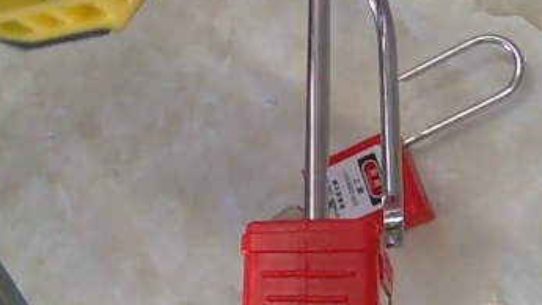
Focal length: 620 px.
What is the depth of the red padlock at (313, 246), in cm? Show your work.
Actual size ≈ 2.0 cm
Edges: (244, 240), (383, 252)
Size in the image = √((383 − 244)² + (252 − 240)²) = 140 px
Depth = focal length × actual size / size in the image = 620 × 2.0 / 140 = 8.9 cm
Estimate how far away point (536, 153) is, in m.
0.247
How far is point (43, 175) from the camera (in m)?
0.387
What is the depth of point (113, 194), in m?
0.351
